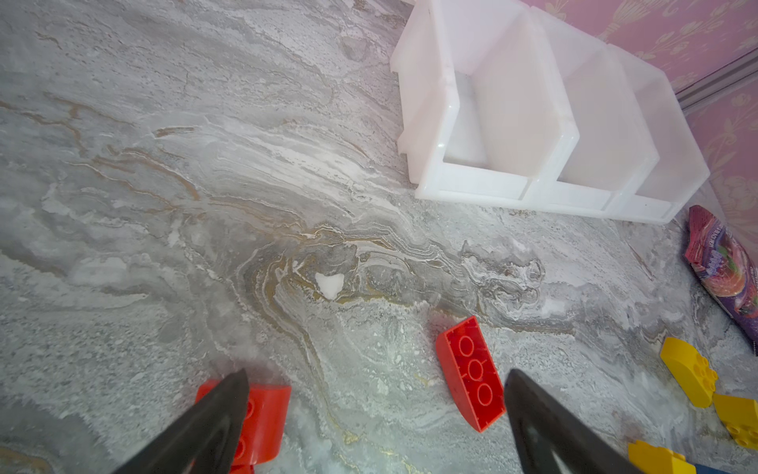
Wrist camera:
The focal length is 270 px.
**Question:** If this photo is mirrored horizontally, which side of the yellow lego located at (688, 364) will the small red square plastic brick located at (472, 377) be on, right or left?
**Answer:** right

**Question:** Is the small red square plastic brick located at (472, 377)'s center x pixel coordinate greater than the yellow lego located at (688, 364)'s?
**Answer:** no

